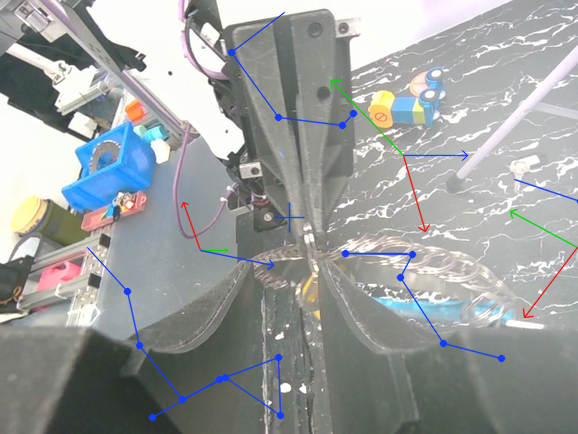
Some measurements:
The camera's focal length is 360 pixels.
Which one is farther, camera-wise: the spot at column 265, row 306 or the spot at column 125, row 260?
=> The spot at column 125, row 260, by depth.
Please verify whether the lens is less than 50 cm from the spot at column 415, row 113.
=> No
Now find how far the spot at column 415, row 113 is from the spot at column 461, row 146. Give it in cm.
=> It comes to 9.5 cm.
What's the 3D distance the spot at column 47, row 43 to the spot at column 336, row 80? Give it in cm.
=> Looks like 151.6 cm.
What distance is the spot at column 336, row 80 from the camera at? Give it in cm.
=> 20.4 cm or so.
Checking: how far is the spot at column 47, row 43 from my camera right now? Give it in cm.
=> 127.8 cm, roughly.
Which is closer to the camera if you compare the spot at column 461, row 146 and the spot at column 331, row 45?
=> Pretty sure it's the spot at column 331, row 45.
